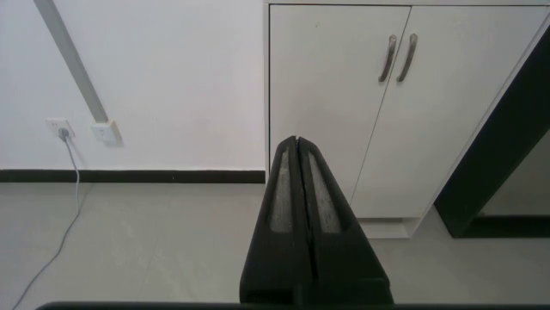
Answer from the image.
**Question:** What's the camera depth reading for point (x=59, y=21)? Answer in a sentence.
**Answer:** Point (x=59, y=21) has a depth from the camera of 722mm.

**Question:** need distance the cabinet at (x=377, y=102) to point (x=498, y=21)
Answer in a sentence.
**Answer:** As the crow flies, the cabinet at (x=377, y=102) to point (x=498, y=21) is 234mm.

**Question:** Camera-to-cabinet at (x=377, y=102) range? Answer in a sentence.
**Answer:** Relative to the camera, the cabinet at (x=377, y=102) sits at a depth of 588mm.

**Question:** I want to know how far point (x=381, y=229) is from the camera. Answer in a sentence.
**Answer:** Looking through the camera, point (x=381, y=229) is about 982mm away.

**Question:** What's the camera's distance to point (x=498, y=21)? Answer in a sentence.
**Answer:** The camera is separated from point (x=498, y=21) by 481mm.

